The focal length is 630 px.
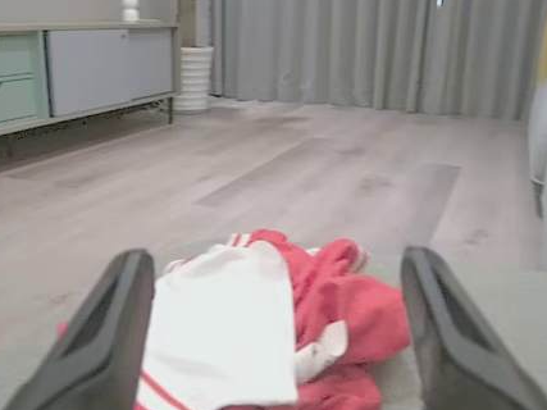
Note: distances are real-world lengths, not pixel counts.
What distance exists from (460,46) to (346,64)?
679 mm

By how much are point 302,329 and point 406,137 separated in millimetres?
2766

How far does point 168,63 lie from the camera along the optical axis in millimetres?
3068

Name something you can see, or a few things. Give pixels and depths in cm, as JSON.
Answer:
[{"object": "garment", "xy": [255, 356], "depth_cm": 30.6}]

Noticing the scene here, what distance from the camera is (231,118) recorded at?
335.8 centimetres

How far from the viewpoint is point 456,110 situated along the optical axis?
12.235 ft

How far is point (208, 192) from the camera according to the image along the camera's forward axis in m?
2.024

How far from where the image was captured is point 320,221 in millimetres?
1797

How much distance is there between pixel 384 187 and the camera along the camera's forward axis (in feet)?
7.024

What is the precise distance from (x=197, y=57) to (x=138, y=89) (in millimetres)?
615

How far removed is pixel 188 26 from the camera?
3.467m

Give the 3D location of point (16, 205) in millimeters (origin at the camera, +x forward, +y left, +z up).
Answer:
(1836, 754, -2)

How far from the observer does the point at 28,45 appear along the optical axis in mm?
2187

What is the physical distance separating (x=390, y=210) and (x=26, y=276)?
1.057m

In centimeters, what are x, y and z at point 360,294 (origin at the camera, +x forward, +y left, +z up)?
(35.0, -4.9, -5.0)
